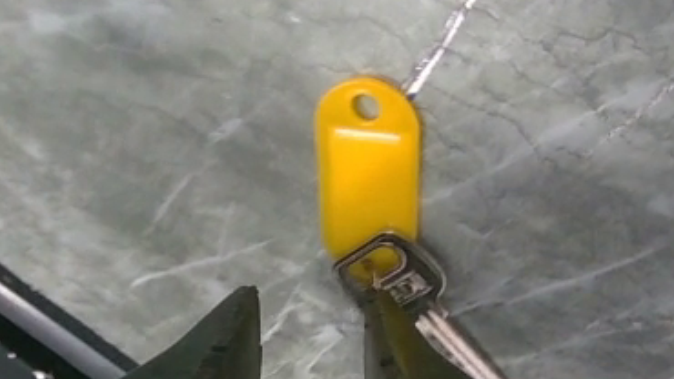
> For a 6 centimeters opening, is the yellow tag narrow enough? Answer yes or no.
yes
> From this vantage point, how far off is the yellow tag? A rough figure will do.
The camera is 15 centimeters from the yellow tag.
